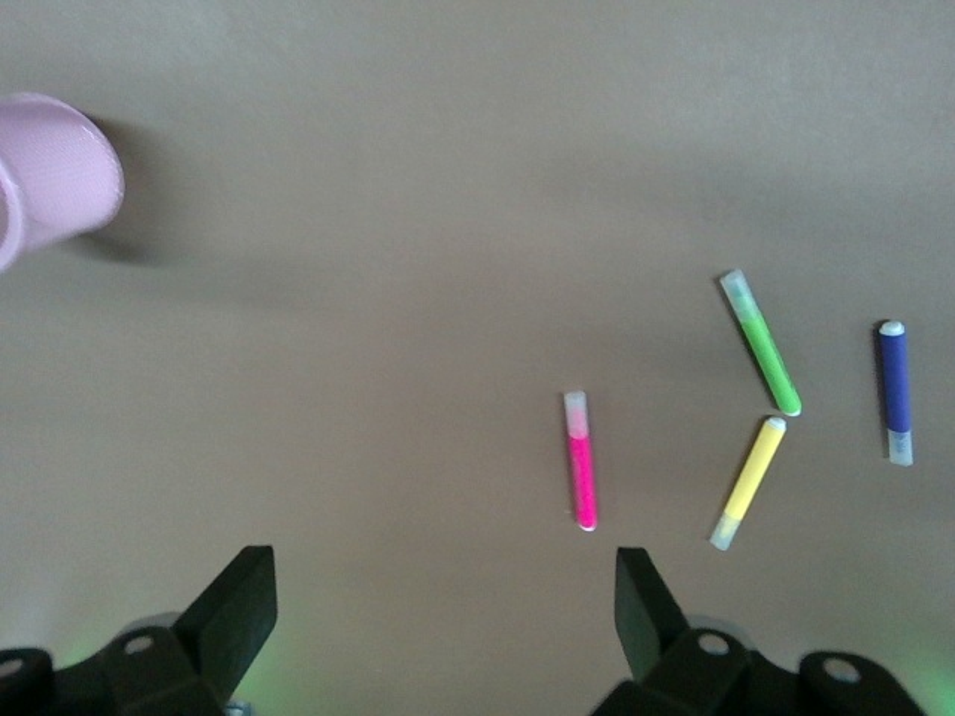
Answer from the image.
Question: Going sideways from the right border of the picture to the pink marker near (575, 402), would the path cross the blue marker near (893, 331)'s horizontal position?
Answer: Yes.

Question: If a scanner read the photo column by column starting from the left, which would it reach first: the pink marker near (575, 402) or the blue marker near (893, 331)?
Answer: The pink marker.

